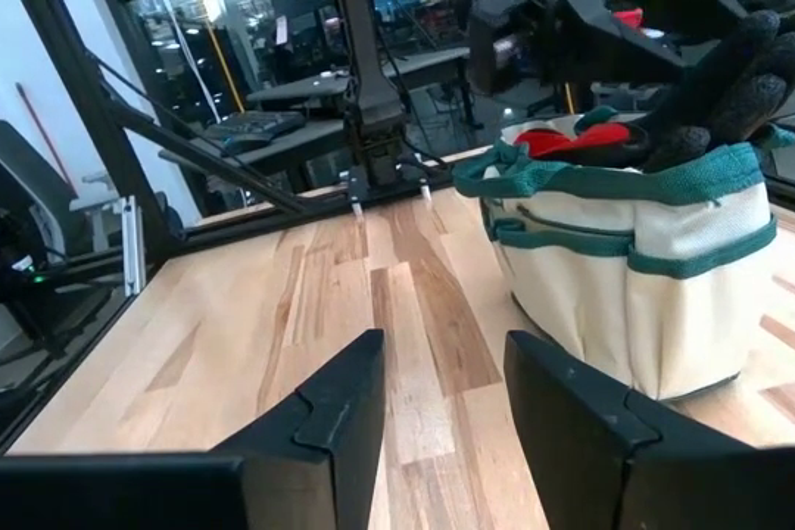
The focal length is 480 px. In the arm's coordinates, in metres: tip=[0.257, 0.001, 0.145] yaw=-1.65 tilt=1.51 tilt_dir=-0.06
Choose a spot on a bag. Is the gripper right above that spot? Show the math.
Bag: pixel (629, 248)
Spot straight below the gripper: below the image
Offset right in the image: about 0.092 m
Offset up in the image: about 0.131 m
Image right, in the arm's axes = (cos(yaw), sin(yaw)) = (cos(-1.65), sin(-1.65)) = (-0.079, -0.997)
Image up, in the arm's axes = (-sin(yaw), cos(yaw)) = (0.997, -0.079)
Move = offset right * image right + offset up * image up = 0.092 * (-0.079, -0.997) + 0.131 * (0.997, -0.079) = (0.123, -0.102) m
New position = tip + move = (0.257, 0.001) + (0.123, -0.102) = (0.380, -0.101) m
Distance to move = sqrt(0.123^2 + (-0.102)^2) = 0.160 m
Lined up (within 0.02 m)? 0.160 >= 0.02, so no
